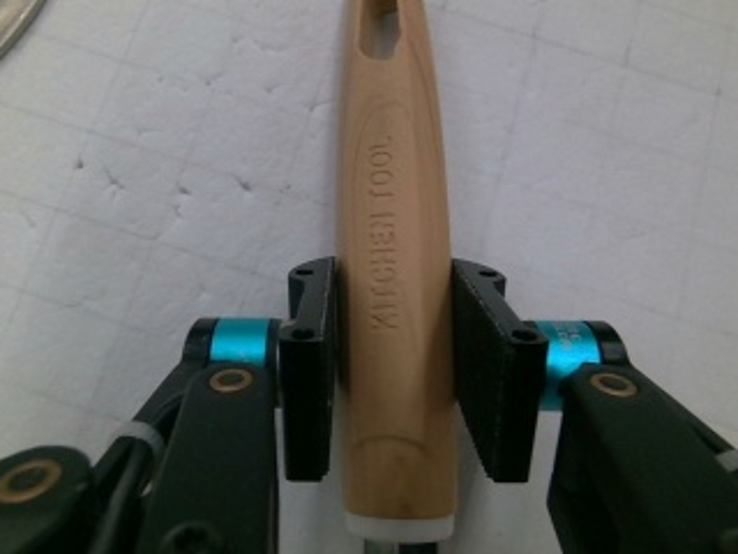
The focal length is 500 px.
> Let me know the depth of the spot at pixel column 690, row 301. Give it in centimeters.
12.0 cm
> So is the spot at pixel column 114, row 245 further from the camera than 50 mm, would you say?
Yes
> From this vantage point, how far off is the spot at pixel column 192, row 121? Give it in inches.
4.6 in
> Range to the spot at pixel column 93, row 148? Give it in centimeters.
11.3 cm
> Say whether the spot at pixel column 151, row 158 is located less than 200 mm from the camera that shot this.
Yes
